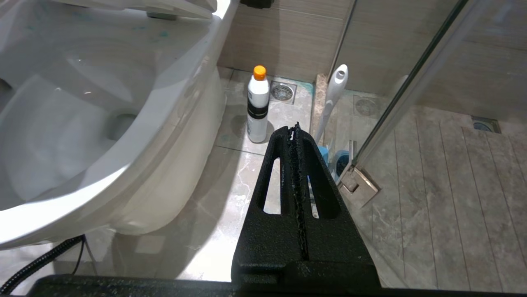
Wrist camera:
Which is nearer in depth, the cleaner at pixel (258, 83) or the floor drain at pixel (282, 90)?

cleaner

Edge to edge, how wide is the cleaner at pixel (258, 83)? (in centimetres) Leave out the unit.

5.6

